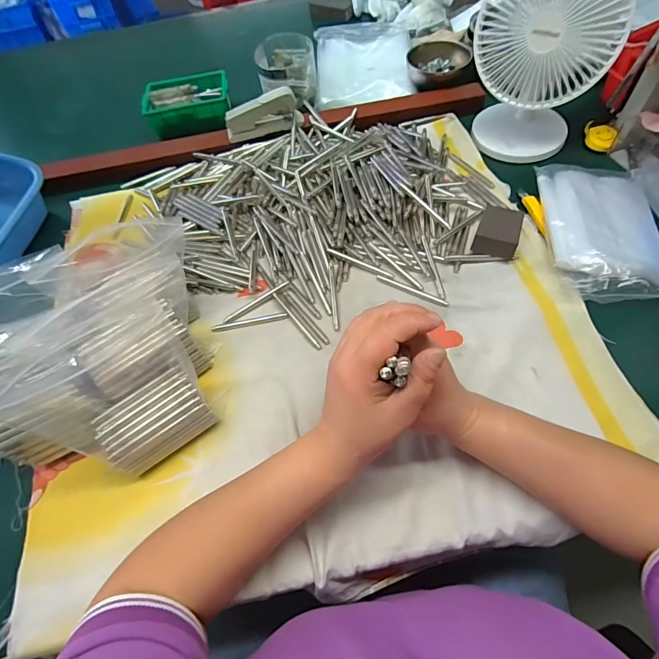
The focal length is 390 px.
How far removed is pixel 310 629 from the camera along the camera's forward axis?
11.56 inches

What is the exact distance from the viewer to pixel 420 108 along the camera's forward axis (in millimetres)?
679

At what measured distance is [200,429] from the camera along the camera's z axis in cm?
40.4

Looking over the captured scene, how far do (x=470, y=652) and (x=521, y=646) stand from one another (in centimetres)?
3.1

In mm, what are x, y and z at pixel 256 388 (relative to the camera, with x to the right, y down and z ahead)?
(-82, 65, 444)

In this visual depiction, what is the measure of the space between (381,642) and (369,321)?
217mm

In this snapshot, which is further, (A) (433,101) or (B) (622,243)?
(A) (433,101)

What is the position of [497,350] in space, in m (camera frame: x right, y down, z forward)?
(0.183, 0.023, 0.429)

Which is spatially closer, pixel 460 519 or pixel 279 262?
pixel 460 519

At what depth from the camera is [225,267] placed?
20.85 inches

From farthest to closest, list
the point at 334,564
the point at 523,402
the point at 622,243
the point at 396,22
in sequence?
the point at 396,22, the point at 622,243, the point at 523,402, the point at 334,564

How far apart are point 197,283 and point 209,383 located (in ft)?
0.47

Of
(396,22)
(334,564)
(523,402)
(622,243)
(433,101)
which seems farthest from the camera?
(396,22)

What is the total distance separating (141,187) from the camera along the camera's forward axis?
644 millimetres

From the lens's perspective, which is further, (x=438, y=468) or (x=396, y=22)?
(x=396, y=22)

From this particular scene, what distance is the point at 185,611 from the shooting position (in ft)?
0.91

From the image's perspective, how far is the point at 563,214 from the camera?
488 mm

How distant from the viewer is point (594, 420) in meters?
0.38

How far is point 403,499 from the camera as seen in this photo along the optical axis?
0.36 meters

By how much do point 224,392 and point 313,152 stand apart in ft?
1.31

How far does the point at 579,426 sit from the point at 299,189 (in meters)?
0.45

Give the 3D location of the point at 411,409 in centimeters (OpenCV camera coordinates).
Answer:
(5.7, 5.6, 27.4)

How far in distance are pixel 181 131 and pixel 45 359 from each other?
528 millimetres
